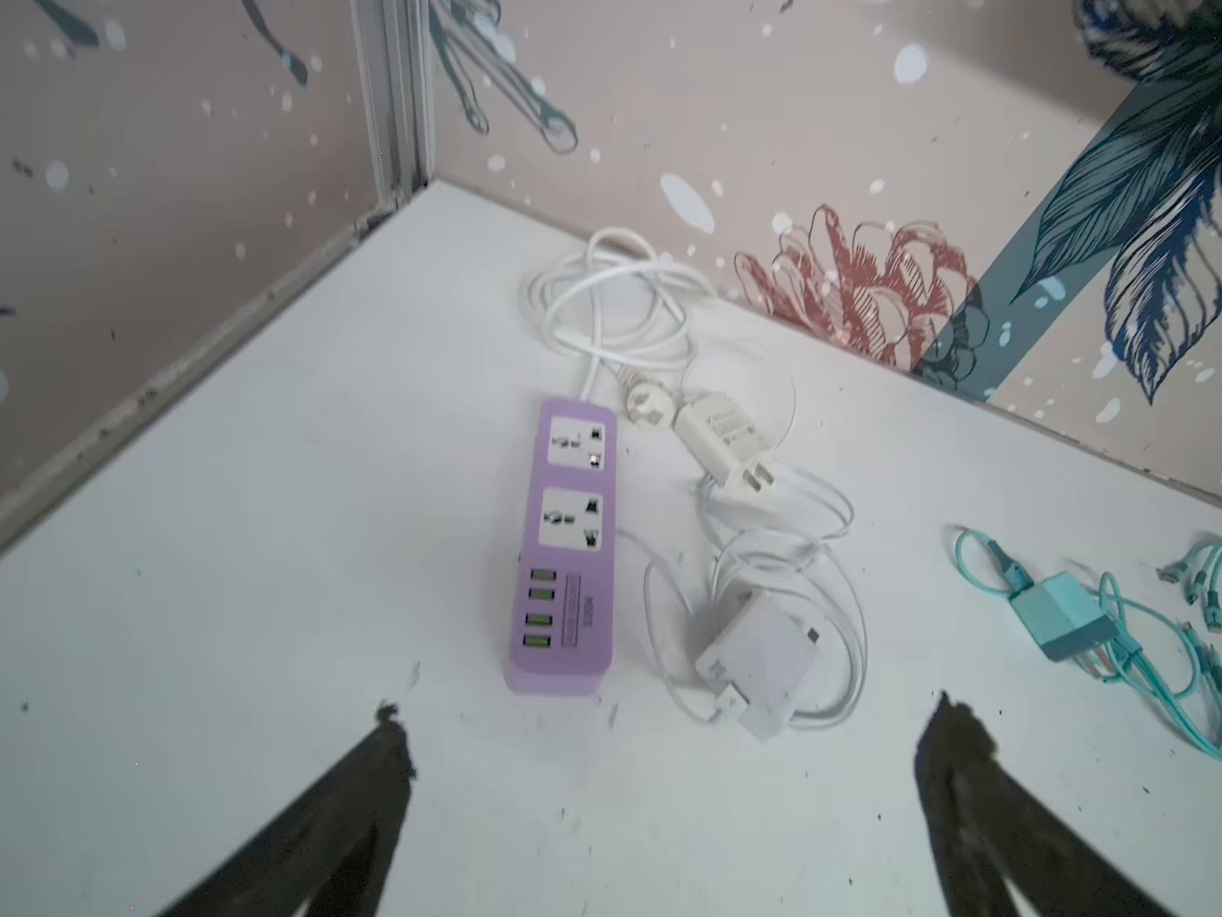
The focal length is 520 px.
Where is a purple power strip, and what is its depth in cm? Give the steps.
Pixel: (567, 547)
Endpoints: (557, 695), (585, 401)
Apparent span = sqrt((585 - 557)**2 + (695 - 401)**2) = 295 px
Actual span ~ 16.1 cm
Distance = focal length * actual span / apparent span = 520 * 16.1 / 295 = 28.4 cm
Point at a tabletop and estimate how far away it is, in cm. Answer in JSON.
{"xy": [247, 556], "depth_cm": 25.8}
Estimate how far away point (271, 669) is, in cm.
23.5
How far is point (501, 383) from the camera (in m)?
0.365
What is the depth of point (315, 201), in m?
0.434
